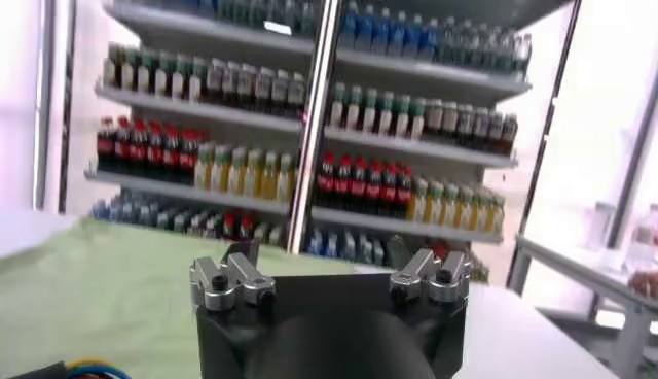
Operator: distance from the spot at (633, 67) to the spot at (638, 55)? Use m.
Robot: 0.07
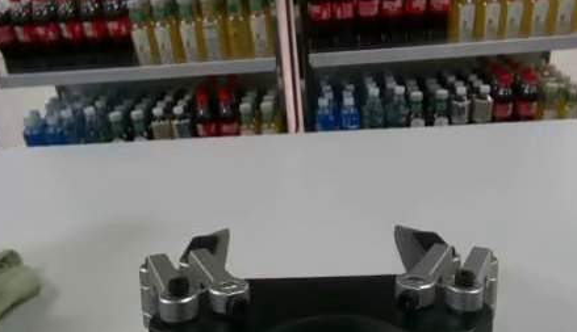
Operator: distance from the spot at (168, 188) to the spot at (158, 101)? Use m.
Robot: 1.16
